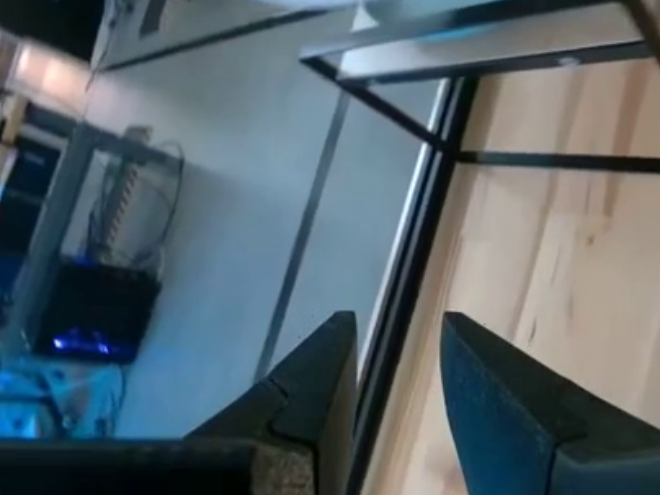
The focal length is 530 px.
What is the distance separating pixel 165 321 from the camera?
2735 mm

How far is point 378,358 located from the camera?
0.44m

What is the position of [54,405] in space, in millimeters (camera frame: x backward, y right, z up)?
(-3146, -1597, -922)

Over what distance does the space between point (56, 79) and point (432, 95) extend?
14.047 feet

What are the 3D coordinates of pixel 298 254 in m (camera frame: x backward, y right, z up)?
(-2.043, -0.119, -0.025)

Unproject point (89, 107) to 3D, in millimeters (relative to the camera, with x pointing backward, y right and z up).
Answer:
(-4663, -2079, 1218)

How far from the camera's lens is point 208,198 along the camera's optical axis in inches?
107.17

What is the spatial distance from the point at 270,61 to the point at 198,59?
0.89 meters

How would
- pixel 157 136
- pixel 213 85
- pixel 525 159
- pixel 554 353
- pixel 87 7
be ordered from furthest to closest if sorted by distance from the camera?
pixel 87 7 > pixel 157 136 > pixel 213 85 > pixel 525 159 > pixel 554 353

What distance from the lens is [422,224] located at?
44.3 centimetres

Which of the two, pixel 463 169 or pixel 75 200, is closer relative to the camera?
pixel 463 169

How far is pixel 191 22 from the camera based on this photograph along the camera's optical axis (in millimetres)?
3550

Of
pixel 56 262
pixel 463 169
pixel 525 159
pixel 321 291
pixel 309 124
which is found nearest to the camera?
pixel 525 159

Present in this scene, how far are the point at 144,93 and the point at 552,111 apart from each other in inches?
154.12

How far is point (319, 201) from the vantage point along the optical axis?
202.6cm

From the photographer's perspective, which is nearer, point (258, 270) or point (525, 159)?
point (525, 159)

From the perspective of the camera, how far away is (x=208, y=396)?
2.26 meters

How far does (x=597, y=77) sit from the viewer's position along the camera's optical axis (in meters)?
0.37

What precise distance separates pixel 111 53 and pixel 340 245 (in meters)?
3.48

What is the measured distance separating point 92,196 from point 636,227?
128.95 inches

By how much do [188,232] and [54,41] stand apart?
218.9 cm

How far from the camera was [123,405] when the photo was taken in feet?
9.36

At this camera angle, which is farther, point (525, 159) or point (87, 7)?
point (87, 7)
